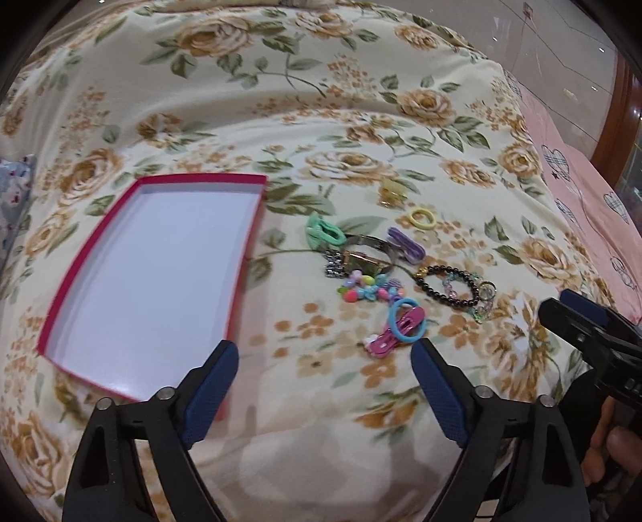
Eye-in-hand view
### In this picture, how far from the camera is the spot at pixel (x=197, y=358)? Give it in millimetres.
approx. 171mm

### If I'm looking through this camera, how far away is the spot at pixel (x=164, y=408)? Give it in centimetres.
approx. 5.9cm

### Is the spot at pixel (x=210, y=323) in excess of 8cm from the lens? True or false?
true

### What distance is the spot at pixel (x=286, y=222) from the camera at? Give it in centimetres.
approx. 28.6cm

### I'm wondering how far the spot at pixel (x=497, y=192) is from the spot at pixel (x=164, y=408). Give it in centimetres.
approx. 58.1cm

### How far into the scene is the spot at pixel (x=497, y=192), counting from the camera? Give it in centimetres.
approx. 40.5cm

